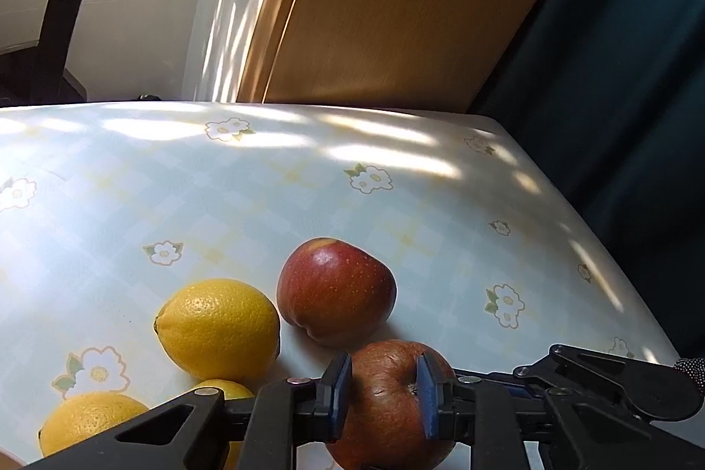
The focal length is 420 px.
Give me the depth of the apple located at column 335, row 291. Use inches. 8.9in
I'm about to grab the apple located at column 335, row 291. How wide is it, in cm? 6.7cm
